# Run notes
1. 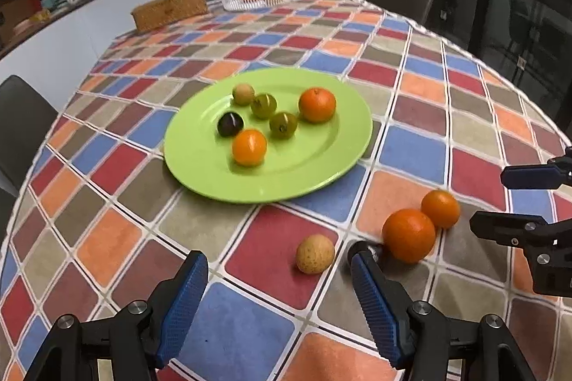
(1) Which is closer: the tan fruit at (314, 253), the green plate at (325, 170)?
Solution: The tan fruit is in front.
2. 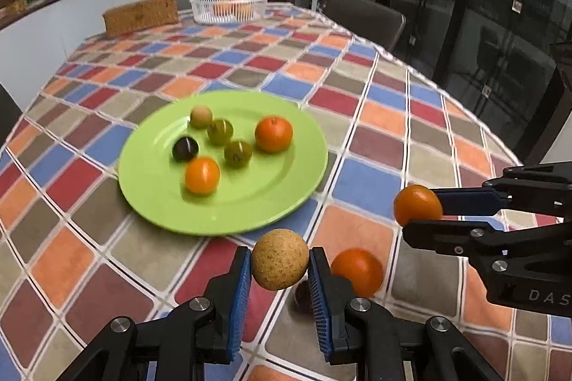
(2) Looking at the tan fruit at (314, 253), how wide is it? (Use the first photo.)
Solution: Close to 2.6 cm.
